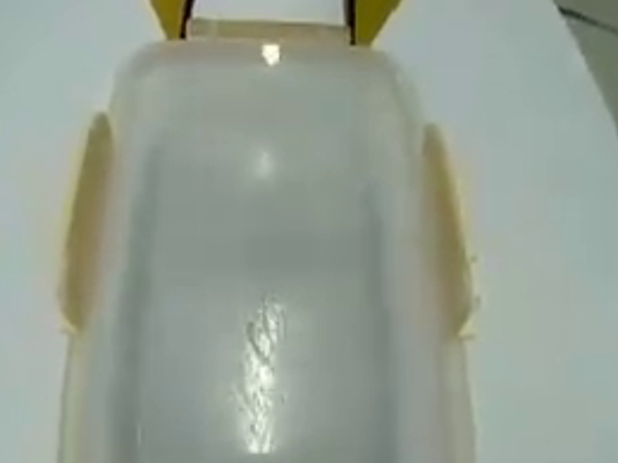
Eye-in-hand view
### Can you tell how far the point at x=44, y=266 is from the camera?
(A) 20.3 centimetres (B) 33.5 centimetres
(A) 20.3 centimetres

### If I'm looking through this camera, how far away is the point at x=468, y=189?
(A) 25.1 centimetres (B) 15.3 centimetres (C) 9.4 centimetres
(A) 25.1 centimetres

### Guess how far the point at x=566, y=180 is from the lens.
(A) 26.8 centimetres (B) 107.7 centimetres (C) 53.7 centimetres
(A) 26.8 centimetres

